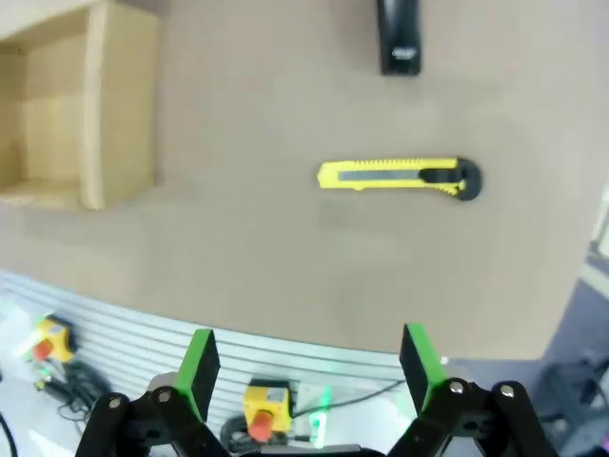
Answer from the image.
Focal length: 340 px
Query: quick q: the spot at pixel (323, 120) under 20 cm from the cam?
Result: no
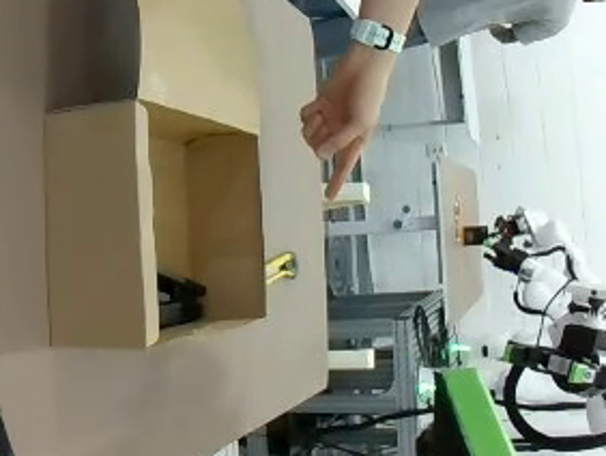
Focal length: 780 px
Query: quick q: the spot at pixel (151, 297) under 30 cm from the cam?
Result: no
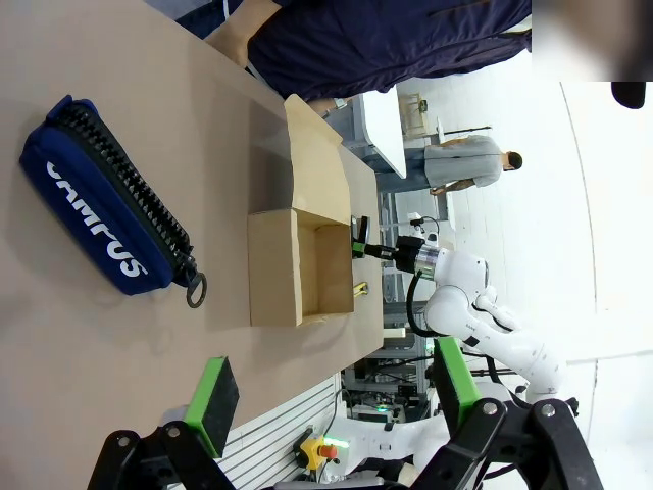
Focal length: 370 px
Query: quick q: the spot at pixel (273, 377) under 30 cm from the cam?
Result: no
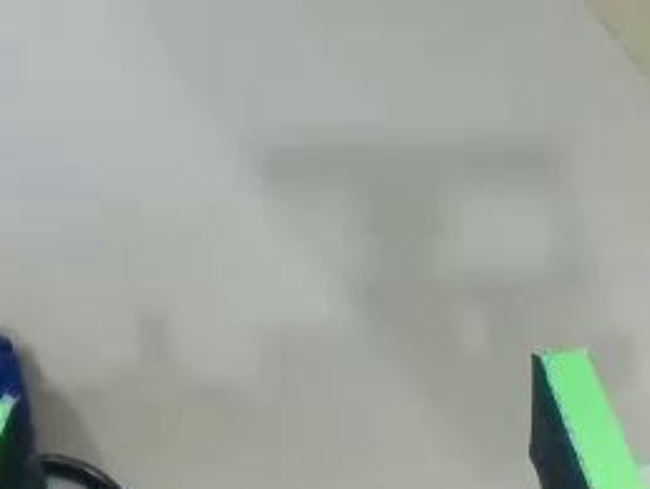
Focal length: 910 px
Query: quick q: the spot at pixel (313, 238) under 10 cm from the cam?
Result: no
